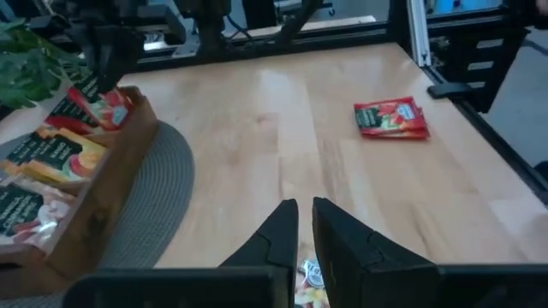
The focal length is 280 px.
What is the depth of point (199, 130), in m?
0.38
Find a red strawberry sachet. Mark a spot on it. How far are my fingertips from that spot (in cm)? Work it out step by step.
Where the fingertips would meet: pixel (302, 205), depth ≈ 11.0 cm
Red strawberry sachet: pixel (390, 119), depth ≈ 33.5 cm
Ahead = object depth - fingertip depth = 33.5 - 11.0 = 22.5 cm
Right of the fingertips ≈ 12.9 cm
Down from the fingertips ≈ -6.5 cm
Straight-line distance = sqrt(ahead^2 + right^2 + down^2) = sqrt(22.5^2 + 12.9^2 + (-6.5)^2) = 26.7 cm
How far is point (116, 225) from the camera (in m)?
0.28
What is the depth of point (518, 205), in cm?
23.9
